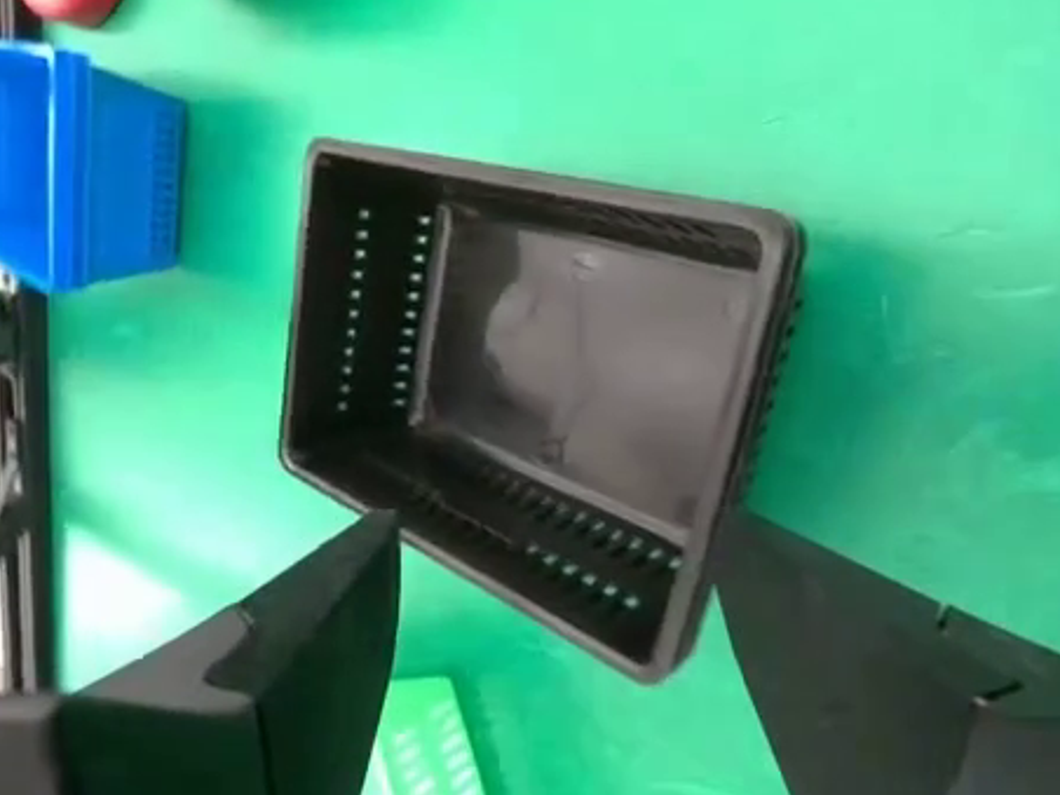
1. If you stood behind the camera looking the way it points, which hand would be on the side of the blue basket at (x=66, y=137): left or right?
left
2. Which half of the photo could you skip when looking for the blue basket at (x=66, y=137), left or right?
right
